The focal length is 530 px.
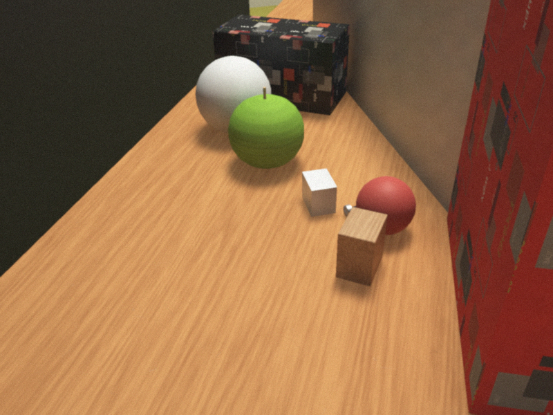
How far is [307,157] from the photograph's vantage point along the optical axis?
0.486m

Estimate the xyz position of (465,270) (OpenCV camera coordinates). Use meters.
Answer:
(0.112, 0.037, 0.311)

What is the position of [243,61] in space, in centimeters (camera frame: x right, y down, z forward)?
(-3.1, -13.6, 49.0)

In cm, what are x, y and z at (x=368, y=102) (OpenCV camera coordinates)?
(9.5, -10.8, 54.1)

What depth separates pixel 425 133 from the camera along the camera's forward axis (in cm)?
42.7

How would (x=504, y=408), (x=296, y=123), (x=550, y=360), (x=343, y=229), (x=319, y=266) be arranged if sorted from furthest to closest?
(x=296, y=123) > (x=319, y=266) > (x=343, y=229) > (x=504, y=408) > (x=550, y=360)

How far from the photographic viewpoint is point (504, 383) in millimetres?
251

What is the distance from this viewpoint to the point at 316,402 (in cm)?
27.8

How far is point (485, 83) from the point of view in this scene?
0.302 m

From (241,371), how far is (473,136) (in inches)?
7.77

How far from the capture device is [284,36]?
529 mm

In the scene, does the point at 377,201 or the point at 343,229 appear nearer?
the point at 343,229

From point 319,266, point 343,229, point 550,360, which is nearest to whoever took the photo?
point 550,360

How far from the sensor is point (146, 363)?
30.1 cm

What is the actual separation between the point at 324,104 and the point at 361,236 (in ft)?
0.834

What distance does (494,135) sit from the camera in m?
0.268

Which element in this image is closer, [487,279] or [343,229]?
[487,279]

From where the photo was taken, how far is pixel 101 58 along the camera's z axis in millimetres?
710

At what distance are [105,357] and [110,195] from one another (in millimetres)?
174

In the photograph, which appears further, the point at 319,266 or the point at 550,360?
the point at 319,266

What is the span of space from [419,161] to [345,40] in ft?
0.597

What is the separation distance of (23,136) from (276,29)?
0.306 m

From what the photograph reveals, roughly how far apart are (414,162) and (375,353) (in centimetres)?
20.7
